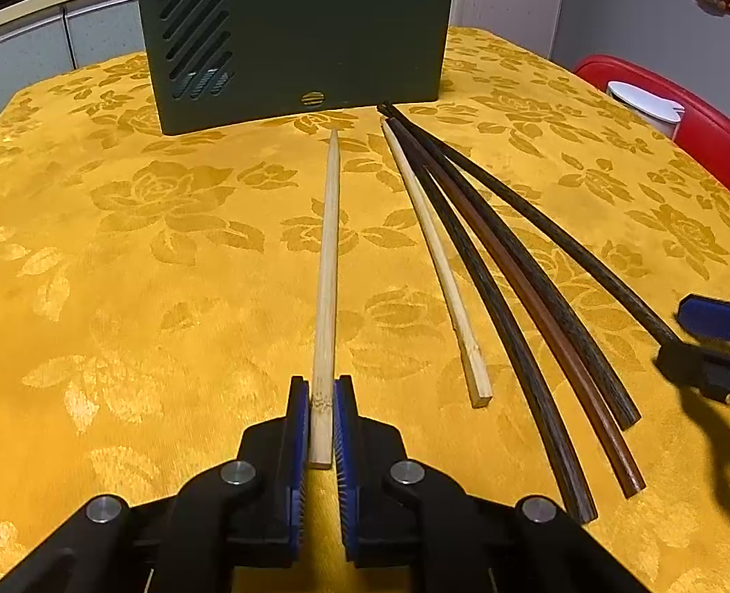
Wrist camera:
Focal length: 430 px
[request] How far is the point at (282, 337) from where the picture was taken? I need it in m. Round it.
[reply] 0.15 m
[request] How far is the point at (444, 490) from where the picture was taken? I need it in m. Round it.
[reply] 0.07 m
[request] How far is the point at (226, 129) from where the picture was taken? I need it in m. Round it.
[reply] 0.25 m
[request] How far is the point at (568, 5) from where the picture was taken? I need it in m. Round it.
[reply] 1.62 m
[request] How far is the point at (384, 227) from where the picture was taken? I need it in m. Round it.
[reply] 0.19 m
[request] How far is the point at (191, 316) from where the picture was taken? I need it in m. Round it.
[reply] 0.15 m
[request] Please give distance of the point at (568, 5) from the point at (444, 490). I need it in m. Round it.
[reply] 2.40 m
[request] How much is the distance from the point at (625, 340) to the point at (282, 337)? I need it in m. Round it.
[reply] 0.14 m
